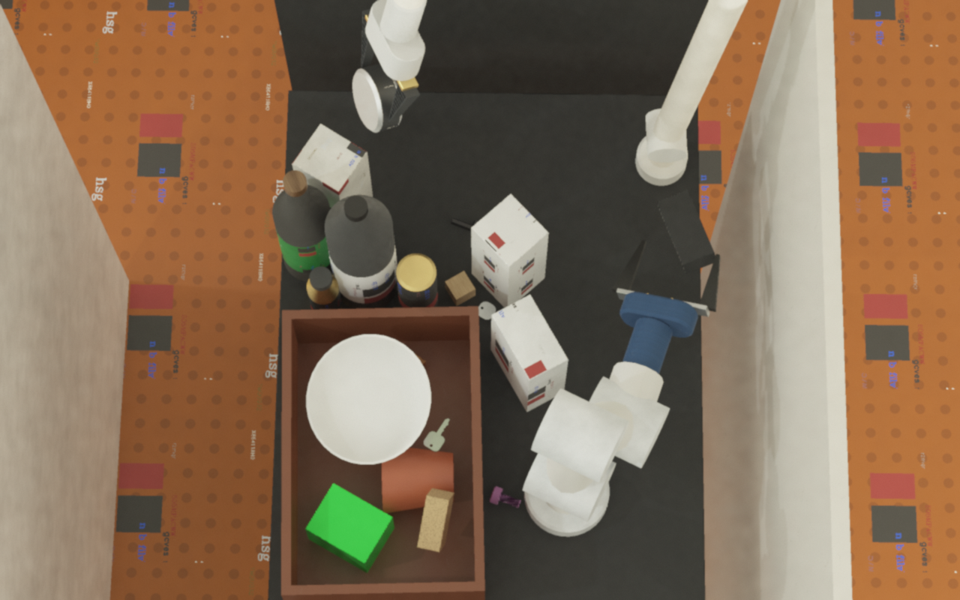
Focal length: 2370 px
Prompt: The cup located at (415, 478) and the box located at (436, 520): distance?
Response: 0.2 feet

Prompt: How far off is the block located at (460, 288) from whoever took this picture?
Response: 10.6 feet

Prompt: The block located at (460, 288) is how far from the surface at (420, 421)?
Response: 0.8 feet

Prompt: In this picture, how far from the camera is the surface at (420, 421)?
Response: 10.2 feet

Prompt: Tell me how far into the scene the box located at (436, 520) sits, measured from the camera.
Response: 10.1 feet

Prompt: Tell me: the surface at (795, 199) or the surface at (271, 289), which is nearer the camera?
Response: The surface at (795, 199)

